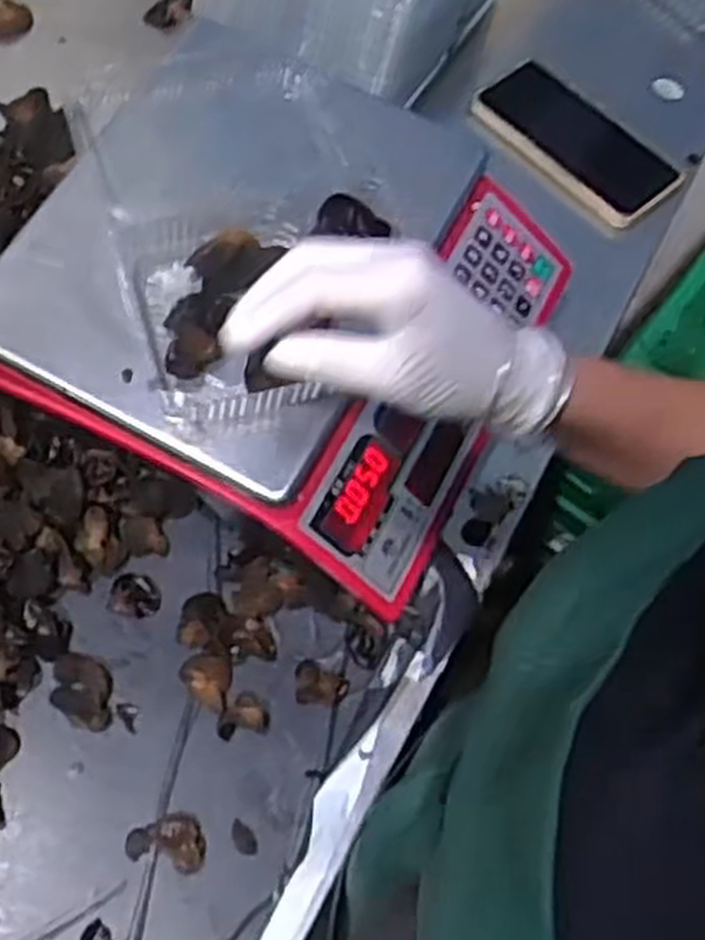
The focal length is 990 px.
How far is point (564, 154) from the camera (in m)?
0.778
